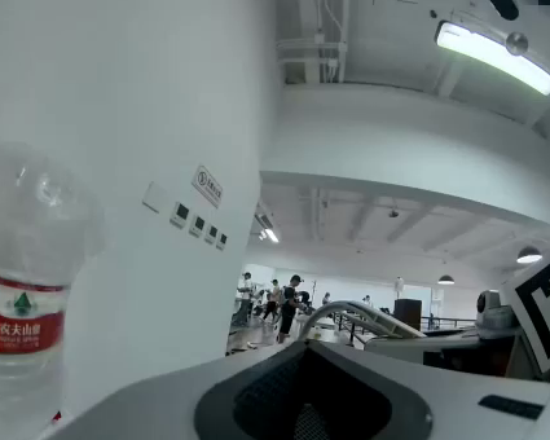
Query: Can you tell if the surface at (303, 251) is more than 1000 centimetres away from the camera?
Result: no
